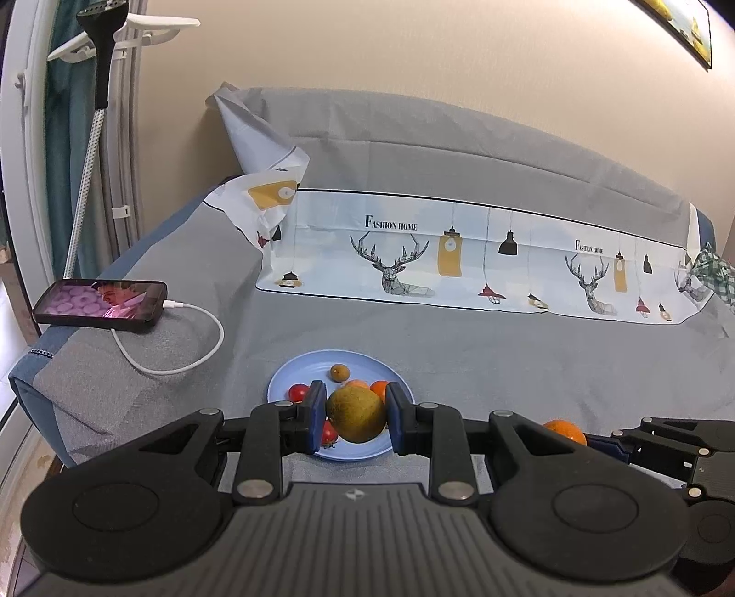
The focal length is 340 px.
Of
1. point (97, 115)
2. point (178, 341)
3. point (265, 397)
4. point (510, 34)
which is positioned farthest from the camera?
point (510, 34)

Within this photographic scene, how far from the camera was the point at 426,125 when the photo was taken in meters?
0.72

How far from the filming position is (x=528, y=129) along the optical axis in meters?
0.73

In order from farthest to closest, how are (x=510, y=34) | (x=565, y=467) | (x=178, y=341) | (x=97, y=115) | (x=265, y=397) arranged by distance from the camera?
1. (x=510, y=34)
2. (x=97, y=115)
3. (x=265, y=397)
4. (x=178, y=341)
5. (x=565, y=467)

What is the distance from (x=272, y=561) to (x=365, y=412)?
8.6 centimetres

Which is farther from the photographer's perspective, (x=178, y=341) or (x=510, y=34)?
(x=510, y=34)

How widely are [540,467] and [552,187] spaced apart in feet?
3.08

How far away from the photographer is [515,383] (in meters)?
0.54

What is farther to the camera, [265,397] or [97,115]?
[97,115]

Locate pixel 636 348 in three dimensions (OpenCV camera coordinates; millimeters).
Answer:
(717, 107, 665)

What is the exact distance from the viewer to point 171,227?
0.50m

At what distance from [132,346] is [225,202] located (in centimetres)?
39.9

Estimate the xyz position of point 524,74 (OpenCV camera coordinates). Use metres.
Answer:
(0.493, -0.691, 0.752)

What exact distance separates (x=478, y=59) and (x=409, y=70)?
0.696 ft

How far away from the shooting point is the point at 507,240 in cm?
81.7

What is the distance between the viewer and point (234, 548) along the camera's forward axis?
0.04 m

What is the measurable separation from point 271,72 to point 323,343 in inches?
29.12

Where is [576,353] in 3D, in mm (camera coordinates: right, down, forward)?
(470, 100, 626)

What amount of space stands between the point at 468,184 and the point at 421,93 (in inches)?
11.75

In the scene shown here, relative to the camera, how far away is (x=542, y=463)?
0.208 ft

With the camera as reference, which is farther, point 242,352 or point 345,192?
point 345,192

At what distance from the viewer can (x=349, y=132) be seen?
70.9cm

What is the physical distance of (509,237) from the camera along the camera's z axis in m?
0.81
